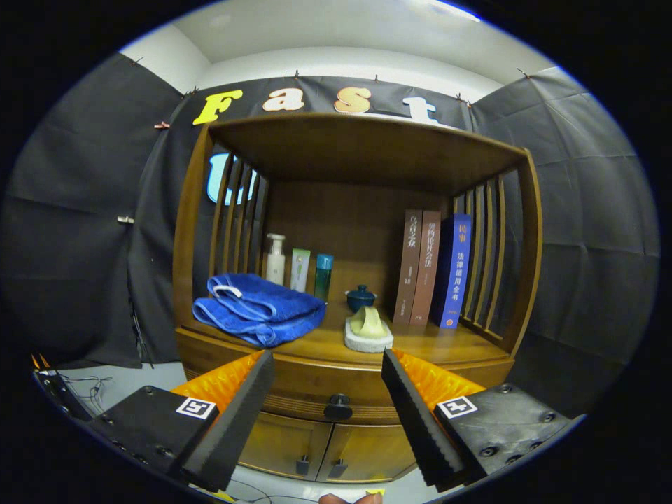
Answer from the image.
Question: What is the distance between the camera and the blue towel at (259, 308), in millimeters? Number only.
Answer: 325

Question: depth from camera for the countertop at (437, 346)
In millimeters, please. Number only.
Answer: 323

Question: Which one is closer to the lens, point (244, 237) or point (462, 316), in this image?
Answer: point (462, 316)

Question: How far away from the viewer does the drawer at (325, 392) sit, in millimeters? Number only.
Answer: 261

Question: Check which of point (313, 159) and point (219, 376) is farther from the camera.
Answer: point (313, 159)

Question: How far is point (311, 315) from where the picture was taken, in millimeters? Number only.
Answer: 394

Question: what depth is point (344, 310) at
In millimeters, please. Number only.
Answer: 518

